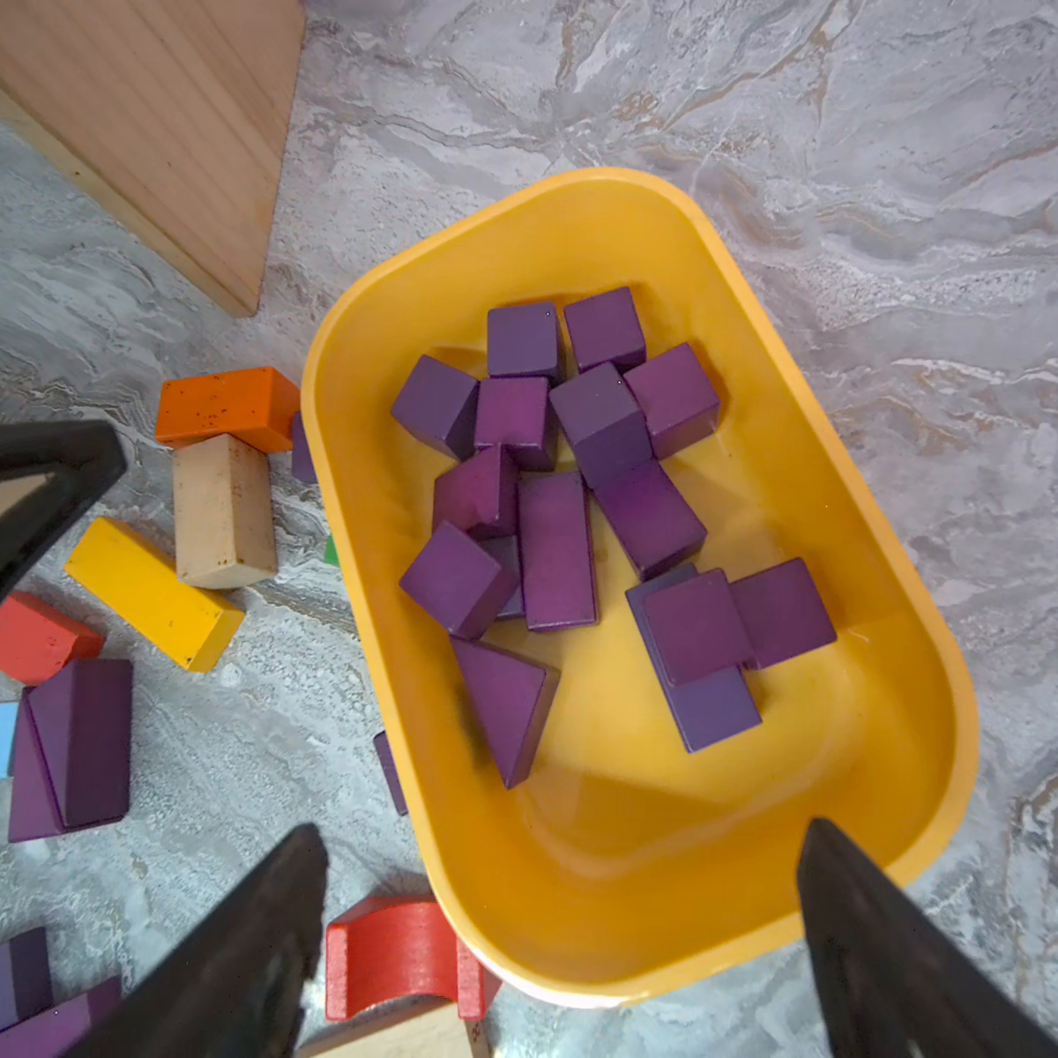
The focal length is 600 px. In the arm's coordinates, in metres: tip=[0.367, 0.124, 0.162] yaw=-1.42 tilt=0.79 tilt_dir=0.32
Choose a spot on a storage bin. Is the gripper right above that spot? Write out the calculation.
Storage bin: pixel (666, 823)
Going straight down, the gripper lands at: (617, 782)
Error right in the picture ~ 0.018 m
Error up in the picture ~ -0.013 m
Picture right, in the arm's axes = (cos(yaw), sin(yaw)) = (cos(-1.42), sin(-1.42)) = (0.150, -0.989)
Picture up, in the arm's axes = (-sin(yaw), cos(yaw)) = (0.989, 0.150)
Move = error right * picture right + error up * picture up = 0.018 * (0.150, -0.989) + (-0.013) * (0.989, 0.150) = (-0.010, -0.020) m
Goal = tip + move = (0.367, 0.124) + (-0.010, -0.020) = (0.357, 0.104) m
Distance to move = sqrt((-0.010)**2 + (-0.020)**2) = 0.022 m
Lined up (within 0.02 m)? 0.022 >= 0.02, so no
